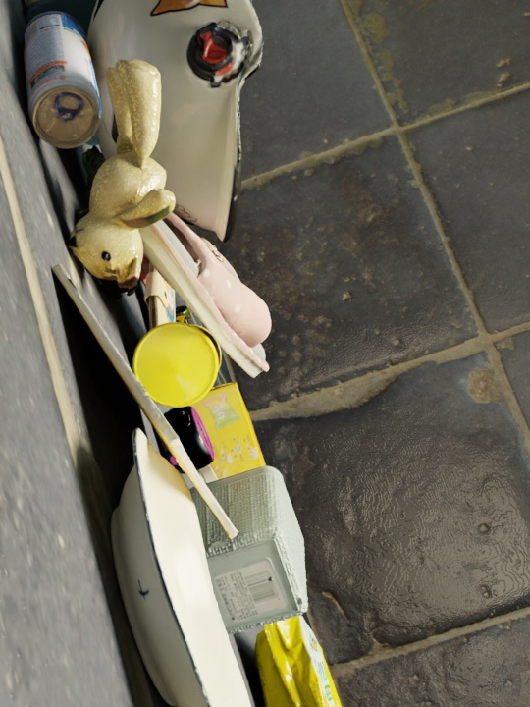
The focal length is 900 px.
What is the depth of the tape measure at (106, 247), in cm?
73.5
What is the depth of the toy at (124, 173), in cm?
64.1
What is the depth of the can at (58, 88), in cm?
69.5
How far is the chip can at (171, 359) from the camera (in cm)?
84.9
